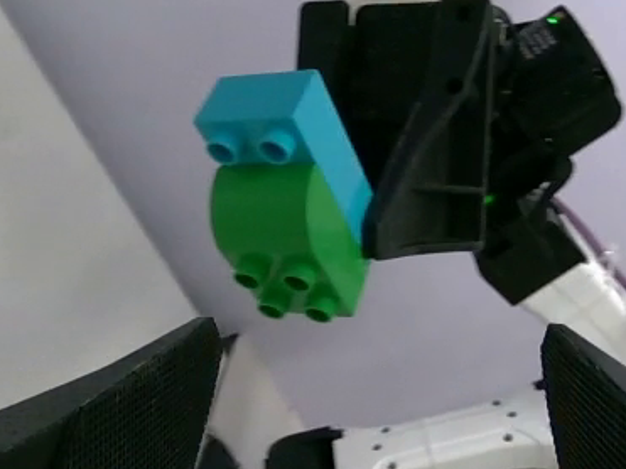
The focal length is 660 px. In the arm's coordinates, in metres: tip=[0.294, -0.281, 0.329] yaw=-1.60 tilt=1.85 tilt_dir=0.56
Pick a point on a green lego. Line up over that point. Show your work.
Green lego: at (289, 242)
Where the gripper would land: left of the image
Error right in the image ≈ -0.023 m (measured in the arm's xy plane; from this camera angle, the point appears right of the landing spot)
Error up in the image ≈ 0.035 m
Image right, in the arm's axes = (cos(yaw), sin(yaw)) = (cos(-1.60), sin(-1.60)) = (-0.029, -1.000)
Image up, in the arm's axes = (-sin(yaw), cos(yaw)) = (1.000, -0.029)
Move = error right × image right + error up × image up = -0.023 × (-0.029, -1.000) + 0.035 × (1.000, -0.029) = (0.036, 0.022) m
Goal = tip + move = (0.294, -0.281) + (0.036, 0.022) = (0.330, -0.259) m
Distance to move = √(0.036² + 0.022²) = 0.042 m
Lined up to begin with (within 0.02 m)? 0.042 ≥ 0.02, so no
